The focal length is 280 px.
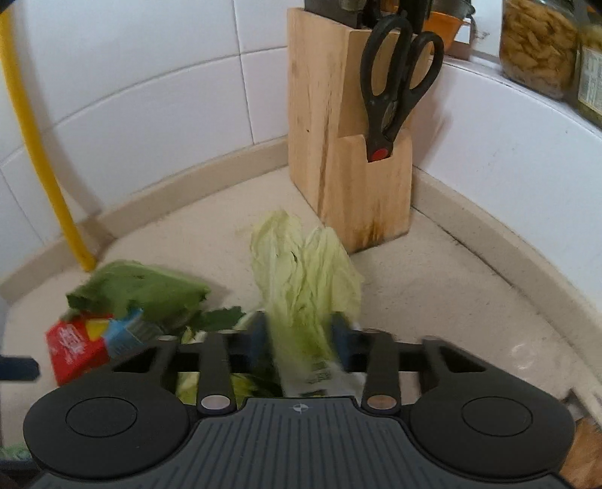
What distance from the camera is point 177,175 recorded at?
322mm

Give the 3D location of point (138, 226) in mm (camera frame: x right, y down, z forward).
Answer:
(-208, -35, 318)

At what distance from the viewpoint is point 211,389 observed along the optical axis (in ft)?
0.200

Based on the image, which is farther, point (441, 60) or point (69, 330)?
point (69, 330)

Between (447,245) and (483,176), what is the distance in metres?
0.081

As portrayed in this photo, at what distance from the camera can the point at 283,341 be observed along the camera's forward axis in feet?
0.456

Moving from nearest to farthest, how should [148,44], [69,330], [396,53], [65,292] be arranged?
[396,53] → [69,330] → [148,44] → [65,292]

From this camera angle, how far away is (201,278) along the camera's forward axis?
0.256 meters

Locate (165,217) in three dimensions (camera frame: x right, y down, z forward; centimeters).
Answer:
(-17.1, -4.5, 32.8)

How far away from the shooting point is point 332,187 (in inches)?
9.44

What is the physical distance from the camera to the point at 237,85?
0.294 m

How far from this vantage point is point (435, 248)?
262mm

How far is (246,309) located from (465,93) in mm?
277

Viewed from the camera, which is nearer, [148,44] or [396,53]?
[396,53]

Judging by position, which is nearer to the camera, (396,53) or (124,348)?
(396,53)

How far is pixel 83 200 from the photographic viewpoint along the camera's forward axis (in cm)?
26.7

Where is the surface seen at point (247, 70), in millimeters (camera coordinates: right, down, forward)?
(-65, -222, 286)

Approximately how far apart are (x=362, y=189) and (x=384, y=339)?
158 mm

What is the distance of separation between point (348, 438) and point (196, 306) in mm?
189

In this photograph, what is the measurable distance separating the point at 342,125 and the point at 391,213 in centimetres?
10.0

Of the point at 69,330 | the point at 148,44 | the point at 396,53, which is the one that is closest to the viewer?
the point at 396,53

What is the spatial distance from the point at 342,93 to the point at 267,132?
211mm

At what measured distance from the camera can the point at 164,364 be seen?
70 mm
